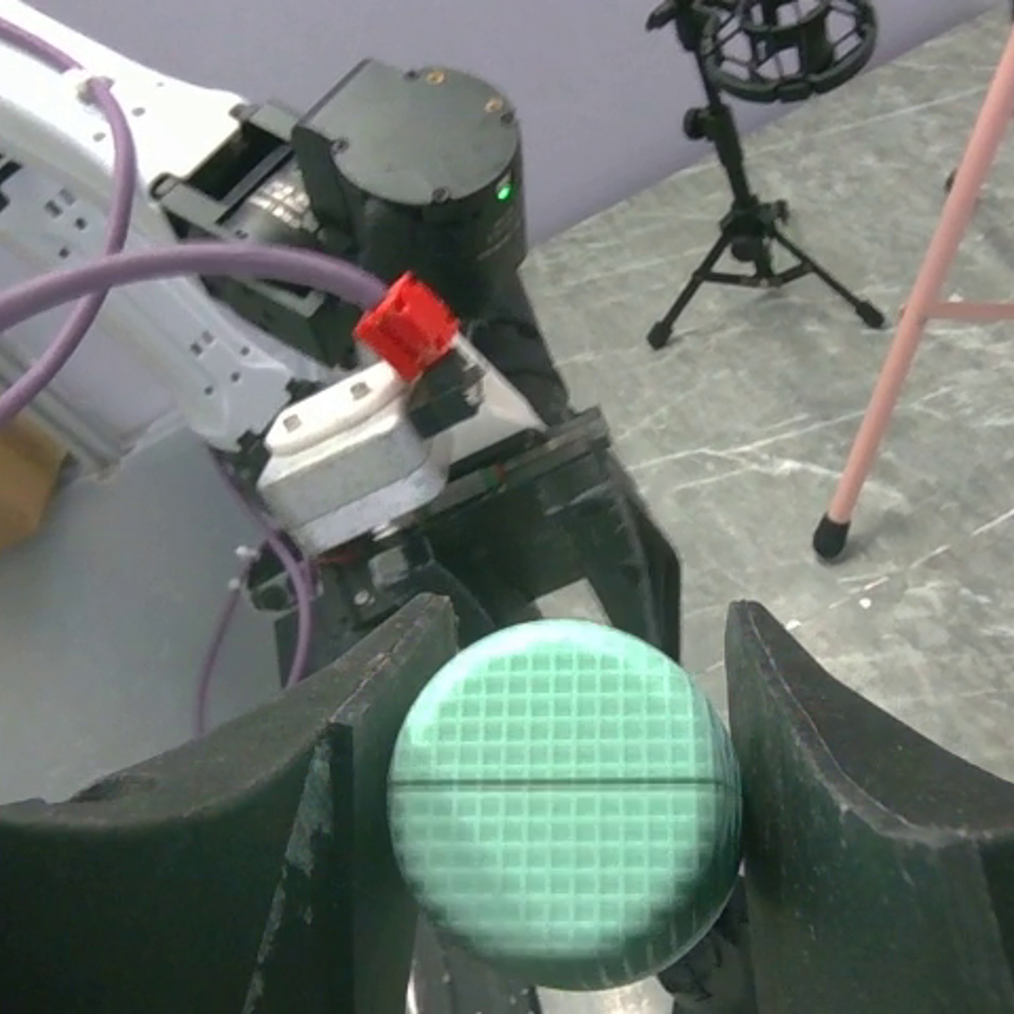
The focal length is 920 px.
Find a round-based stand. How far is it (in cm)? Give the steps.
Pixel: (562, 782)
Opposite edges: (389, 805), (738, 805)
Apparent size = 738 - 389 = 349 px
Physical size ~ 3.8 cm
Distance = focal length * physical size / apparent size = 920 * 3.8 / 349 = 10.0 cm
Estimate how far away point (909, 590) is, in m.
0.540
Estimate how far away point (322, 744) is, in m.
0.086
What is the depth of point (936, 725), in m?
0.487
